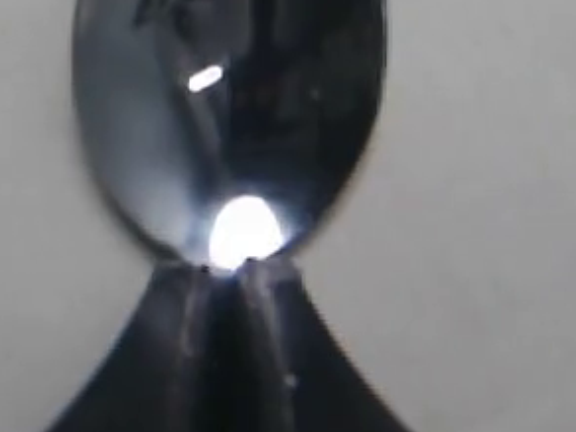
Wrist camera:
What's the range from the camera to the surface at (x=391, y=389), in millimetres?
133 mm
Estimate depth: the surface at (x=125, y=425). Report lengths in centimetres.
8 cm
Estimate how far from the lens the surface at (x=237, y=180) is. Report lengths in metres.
0.12 m
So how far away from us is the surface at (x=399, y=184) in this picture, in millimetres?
130 mm
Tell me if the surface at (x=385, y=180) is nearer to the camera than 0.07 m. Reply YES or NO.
NO
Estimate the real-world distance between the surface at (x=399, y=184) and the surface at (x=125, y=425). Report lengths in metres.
0.06 m
